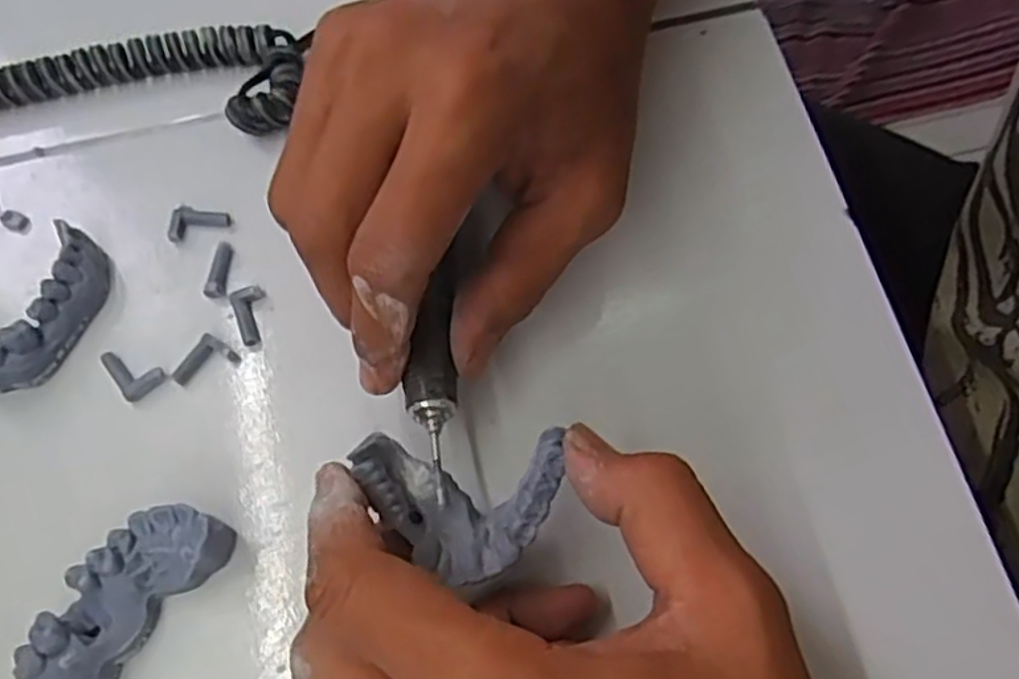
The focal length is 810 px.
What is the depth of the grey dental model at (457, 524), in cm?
23.2
